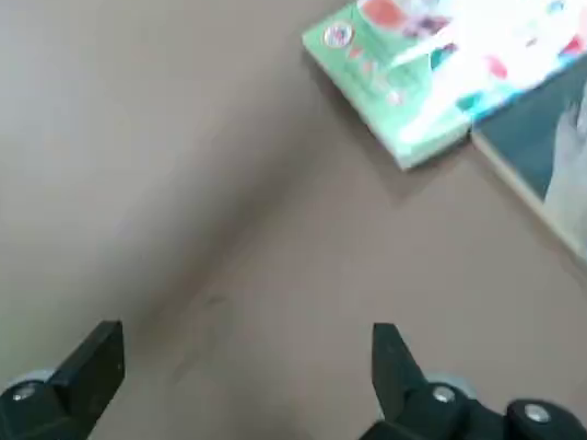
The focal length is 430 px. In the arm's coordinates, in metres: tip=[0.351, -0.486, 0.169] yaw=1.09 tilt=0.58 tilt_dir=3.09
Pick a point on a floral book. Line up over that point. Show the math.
Floral book: at (466, 31)
Where the gripper would land: (327, 348)
Offset right in the picture ≈ 0.133 m
Offset up in the picture ≈ 0.249 m
Picture right, in the arm's axes = (cos(yaw), sin(yaw)) = (cos(1.09), sin(1.09)) = (0.462, 0.887)
Picture up, in the arm's axes = (-sin(yaw), cos(yaw)) = (-0.887, 0.462)
Move = offset right · picture right + offset up · picture up = 0.133 · (0.462, 0.887) + 0.249 · (-0.887, 0.462) = (-0.159, 0.233) m
New position = tip + move = (0.351, -0.486) + (-0.159, 0.233) = (0.192, -0.253) m
Distance to move = √((-0.159)² + 0.233²) = 0.282 m
Lined up to begin with (within 0.02 m)? 0.282 ≥ 0.02, so no
